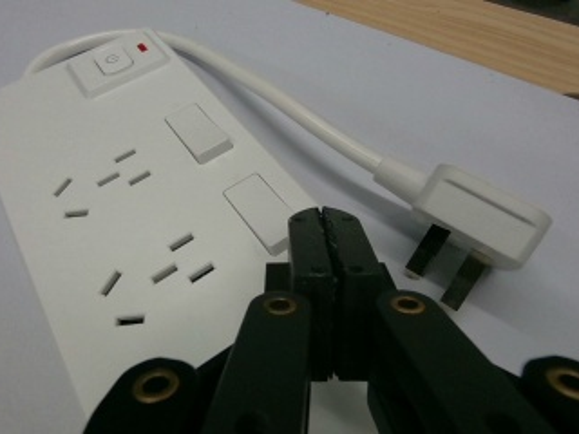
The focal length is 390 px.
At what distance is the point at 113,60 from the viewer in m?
0.167

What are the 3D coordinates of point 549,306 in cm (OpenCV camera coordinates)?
(8.6, 3.0, 13.0)

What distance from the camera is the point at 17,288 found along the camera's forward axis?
142mm

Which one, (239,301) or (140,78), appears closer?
(239,301)

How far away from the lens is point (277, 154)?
17.0 centimetres

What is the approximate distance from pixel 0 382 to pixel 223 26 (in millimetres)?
198

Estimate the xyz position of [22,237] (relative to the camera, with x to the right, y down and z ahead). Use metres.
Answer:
(-0.086, 0.007, 0.125)

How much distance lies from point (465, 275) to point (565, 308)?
3.7 centimetres

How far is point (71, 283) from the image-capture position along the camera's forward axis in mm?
115

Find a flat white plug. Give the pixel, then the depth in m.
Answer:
(478, 217), 0.111 m

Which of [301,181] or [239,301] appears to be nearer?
[239,301]

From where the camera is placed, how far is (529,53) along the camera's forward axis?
0.234 meters

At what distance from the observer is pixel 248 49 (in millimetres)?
211

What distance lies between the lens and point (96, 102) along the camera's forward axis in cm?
15.6

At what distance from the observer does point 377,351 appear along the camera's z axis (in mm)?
71

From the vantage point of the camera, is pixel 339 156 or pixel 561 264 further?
pixel 339 156

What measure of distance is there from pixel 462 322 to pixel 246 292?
0.072m

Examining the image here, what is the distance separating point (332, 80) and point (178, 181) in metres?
0.103
